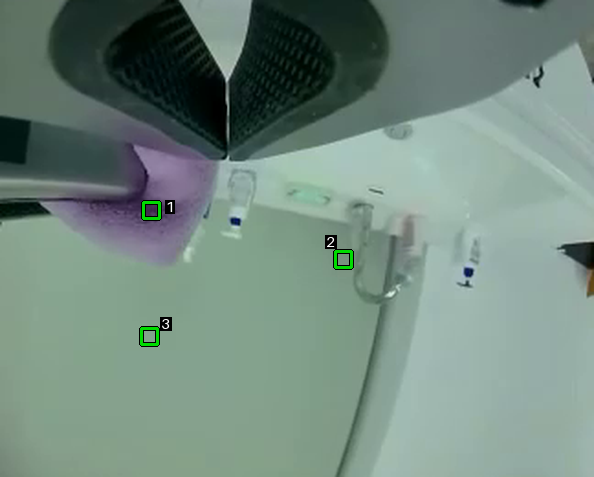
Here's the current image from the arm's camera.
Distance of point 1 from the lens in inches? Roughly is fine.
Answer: 4
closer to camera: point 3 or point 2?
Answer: point 3
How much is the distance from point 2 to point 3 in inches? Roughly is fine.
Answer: 29
